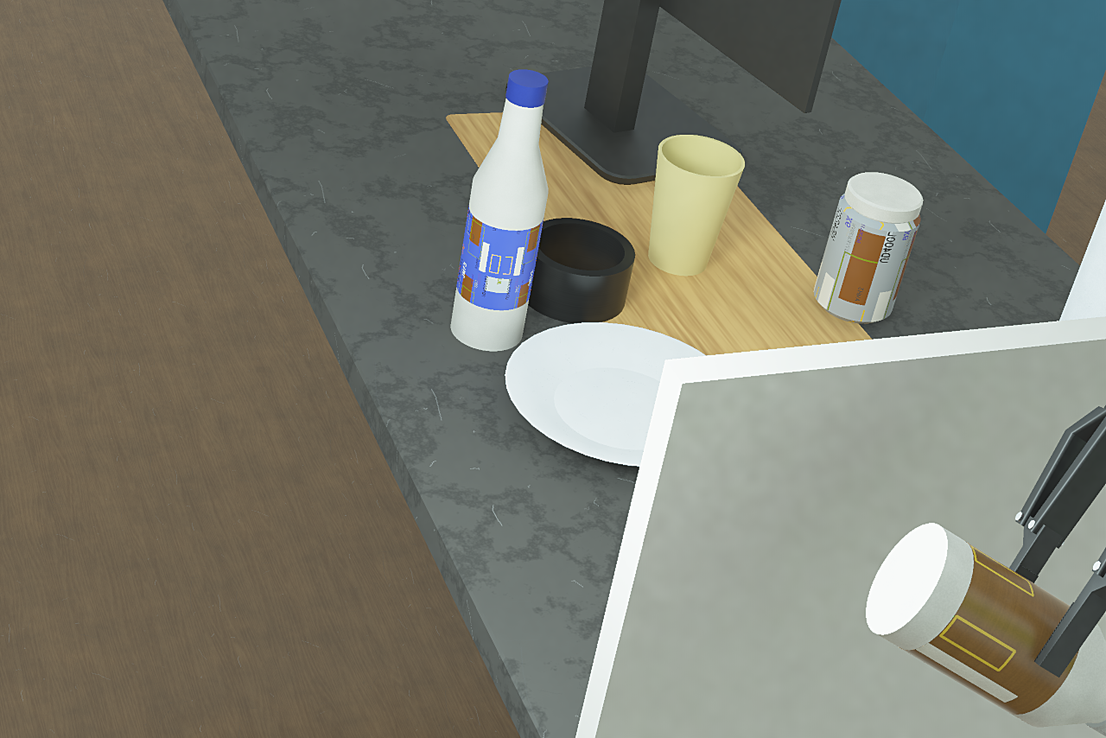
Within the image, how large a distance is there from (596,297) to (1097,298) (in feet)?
1.503

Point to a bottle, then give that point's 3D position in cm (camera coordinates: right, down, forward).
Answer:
(504, 225), at (-3.8, -11.2, 139.2)

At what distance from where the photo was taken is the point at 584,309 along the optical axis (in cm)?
150.6

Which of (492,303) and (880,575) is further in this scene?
(492,303)

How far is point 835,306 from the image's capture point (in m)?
1.578

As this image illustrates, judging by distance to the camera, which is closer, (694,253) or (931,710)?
(931,710)

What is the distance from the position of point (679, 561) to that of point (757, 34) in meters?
0.789

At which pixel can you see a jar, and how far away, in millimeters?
(868, 247), 1537 millimeters

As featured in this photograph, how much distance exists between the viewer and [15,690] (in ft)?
6.935

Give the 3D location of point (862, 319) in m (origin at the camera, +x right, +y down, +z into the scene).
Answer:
(0.273, -0.044, 1.577)

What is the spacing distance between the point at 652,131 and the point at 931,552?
3.458 ft

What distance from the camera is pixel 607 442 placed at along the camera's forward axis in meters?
1.376

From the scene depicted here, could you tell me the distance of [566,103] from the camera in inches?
72.10

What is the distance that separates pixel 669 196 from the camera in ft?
5.123

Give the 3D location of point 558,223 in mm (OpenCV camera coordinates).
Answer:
(5, -126, 1551)

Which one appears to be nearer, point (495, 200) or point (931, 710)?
point (931, 710)

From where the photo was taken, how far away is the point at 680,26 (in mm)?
2065

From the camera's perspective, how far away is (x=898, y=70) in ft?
8.800

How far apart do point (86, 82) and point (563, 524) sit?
2.353 m
